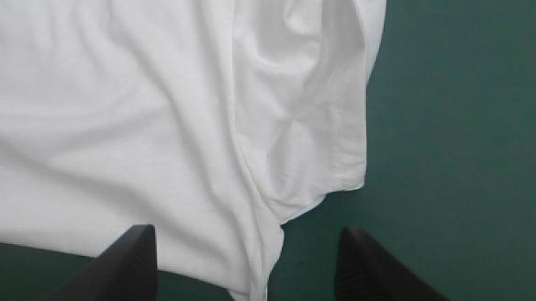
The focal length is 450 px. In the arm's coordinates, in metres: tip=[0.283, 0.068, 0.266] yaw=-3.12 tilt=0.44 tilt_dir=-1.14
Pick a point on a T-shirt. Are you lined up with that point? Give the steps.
T-shirt: pixel (172, 84)
Spot straight below the gripper: (291, 201)
Gap right in the image ≈ -0.083 m
Gap up in the image ≈ 0.077 m
Image right, in the arm's axes = (cos(yaw), sin(yaw)) = (cos(-3.12), sin(-3.12)) = (-1.000, -0.022)
Image up, in the arm's axes = (-sin(yaw), cos(yaw)) = (0.022, -1.000)
Move = gap right · image right + gap up · image up = -0.083 · (-1.000, -0.022) + 0.077 · (0.022, -1.000) = (0.085, -0.075) m
Target = tip + move = (0.283, 0.068) + (0.085, -0.075) = (0.368, -0.007) m
Length of the move = √(0.085² + (-0.075)²) = 0.113 m
Lined up (within 0.02 m)? 0.113 ≥ 0.02, so no
